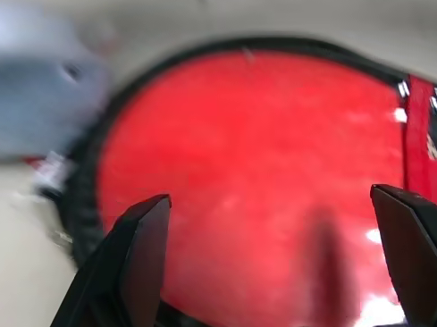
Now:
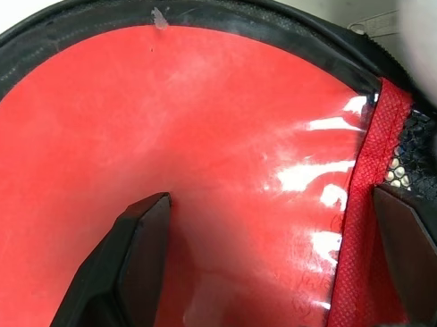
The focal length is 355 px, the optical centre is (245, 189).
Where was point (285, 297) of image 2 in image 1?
hidden
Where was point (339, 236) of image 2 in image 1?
out of view
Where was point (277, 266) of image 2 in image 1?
hidden
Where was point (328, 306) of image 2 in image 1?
out of view
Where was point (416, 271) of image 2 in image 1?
on the gripper
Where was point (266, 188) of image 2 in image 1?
hidden
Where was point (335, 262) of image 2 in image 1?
out of view
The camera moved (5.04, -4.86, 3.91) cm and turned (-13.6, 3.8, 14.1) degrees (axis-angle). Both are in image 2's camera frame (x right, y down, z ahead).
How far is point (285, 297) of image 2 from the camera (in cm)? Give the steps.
Same point in image 1: hidden, so can't triangulate
Estimated depth ≈ 12.1 cm
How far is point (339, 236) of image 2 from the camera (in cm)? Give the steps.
Same point in image 1: out of view, so can't triangulate
Estimated depth ≈ 12.5 cm
